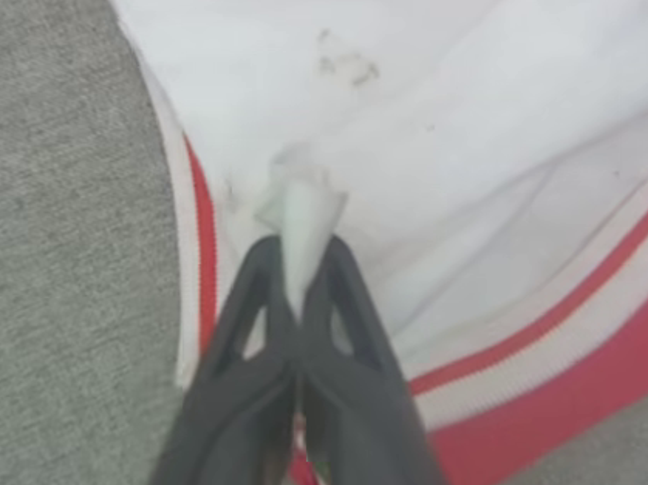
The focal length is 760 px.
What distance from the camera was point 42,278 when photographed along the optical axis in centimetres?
16.1

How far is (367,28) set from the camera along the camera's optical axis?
6.14 inches

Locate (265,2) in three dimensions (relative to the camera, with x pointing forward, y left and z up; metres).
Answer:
(0.156, 0.012, 0.050)

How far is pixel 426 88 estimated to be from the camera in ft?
0.497

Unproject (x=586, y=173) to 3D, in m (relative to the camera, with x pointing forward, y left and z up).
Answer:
(0.161, -0.056, 0.015)

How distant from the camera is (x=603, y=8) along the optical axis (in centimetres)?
15.2

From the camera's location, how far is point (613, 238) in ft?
0.518

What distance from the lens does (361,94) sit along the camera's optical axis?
0.500 feet

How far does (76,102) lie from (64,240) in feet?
0.100

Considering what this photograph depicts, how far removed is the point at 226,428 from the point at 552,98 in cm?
10.6

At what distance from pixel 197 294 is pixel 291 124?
0.041 m

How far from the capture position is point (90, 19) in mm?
168

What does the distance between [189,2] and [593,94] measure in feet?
0.277

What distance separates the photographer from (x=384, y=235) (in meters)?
0.146

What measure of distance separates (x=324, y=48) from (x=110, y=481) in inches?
3.92

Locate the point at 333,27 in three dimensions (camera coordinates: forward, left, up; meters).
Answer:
(0.155, -0.002, 0.045)

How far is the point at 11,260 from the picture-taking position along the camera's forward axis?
16.1 centimetres

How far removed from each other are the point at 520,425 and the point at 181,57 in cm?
10.2
